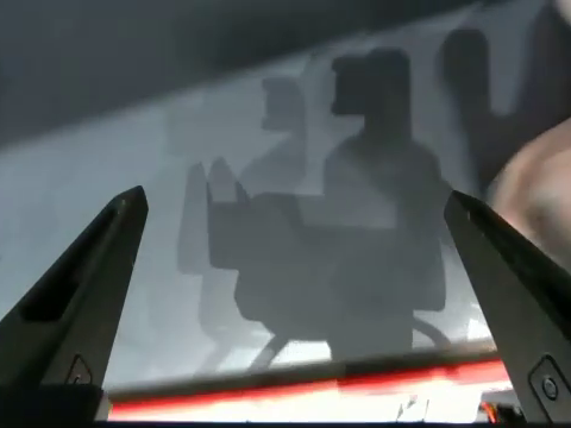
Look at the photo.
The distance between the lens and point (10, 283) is 7.5 in.
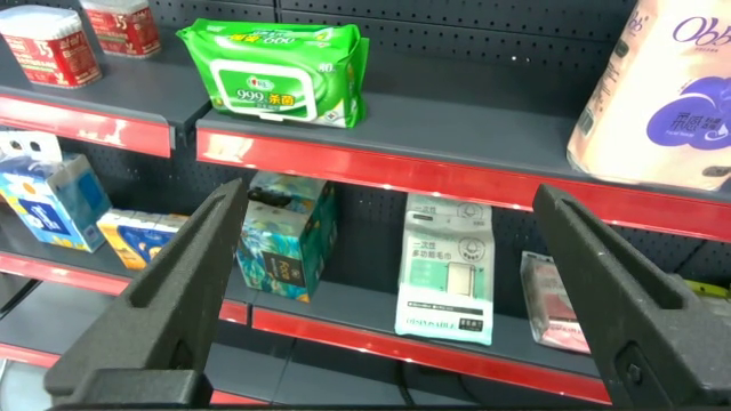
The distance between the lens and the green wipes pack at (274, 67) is 14.9 in.
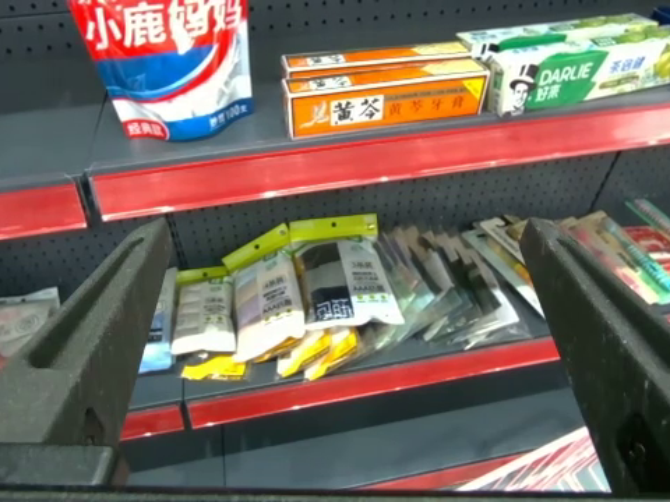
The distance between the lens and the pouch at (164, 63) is 15.2 in.
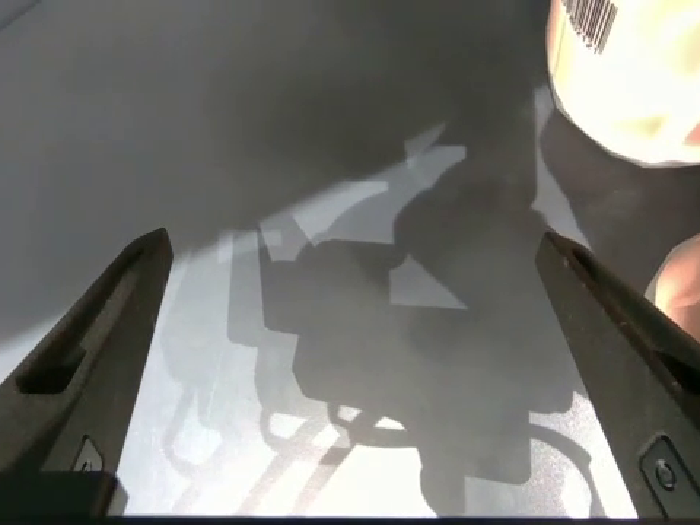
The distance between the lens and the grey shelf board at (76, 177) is 8.2 in.
